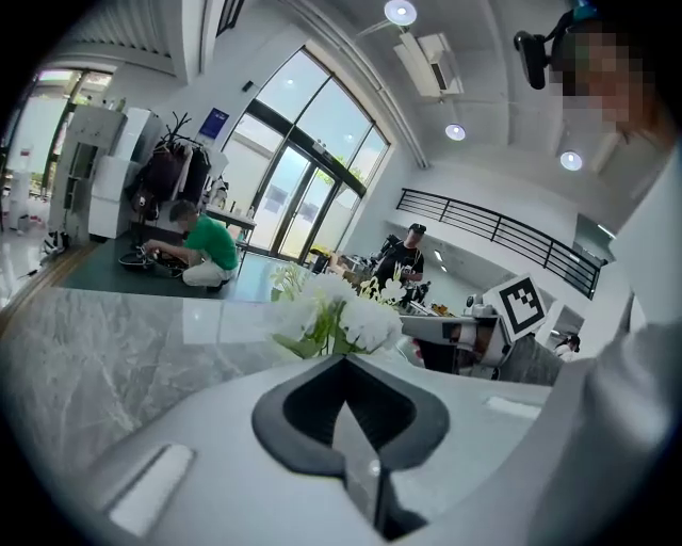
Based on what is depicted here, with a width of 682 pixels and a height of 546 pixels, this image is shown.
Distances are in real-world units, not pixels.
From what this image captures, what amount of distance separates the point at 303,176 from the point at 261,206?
1.09 meters

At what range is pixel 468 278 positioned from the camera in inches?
195.30

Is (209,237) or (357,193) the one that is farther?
(357,193)

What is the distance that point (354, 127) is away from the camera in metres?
3.09

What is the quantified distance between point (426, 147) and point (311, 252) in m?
5.19

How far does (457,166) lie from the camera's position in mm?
3560

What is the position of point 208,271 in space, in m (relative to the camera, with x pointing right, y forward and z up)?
(-1.281, 1.279, 0.050)

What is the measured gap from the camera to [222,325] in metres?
0.35

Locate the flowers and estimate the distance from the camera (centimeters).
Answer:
(338, 316), 13.3 centimeters

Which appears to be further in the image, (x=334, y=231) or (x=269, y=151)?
(x=334, y=231)

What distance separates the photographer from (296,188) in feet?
10.24

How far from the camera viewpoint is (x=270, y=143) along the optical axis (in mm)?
2346

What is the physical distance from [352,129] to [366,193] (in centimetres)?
168.9

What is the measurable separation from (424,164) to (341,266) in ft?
14.02

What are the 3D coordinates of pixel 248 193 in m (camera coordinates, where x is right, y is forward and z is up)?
(-1.754, 2.573, 1.553)

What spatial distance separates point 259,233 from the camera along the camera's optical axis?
10.140 feet

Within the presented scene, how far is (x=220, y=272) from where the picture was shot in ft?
4.50

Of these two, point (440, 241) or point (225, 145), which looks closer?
point (225, 145)
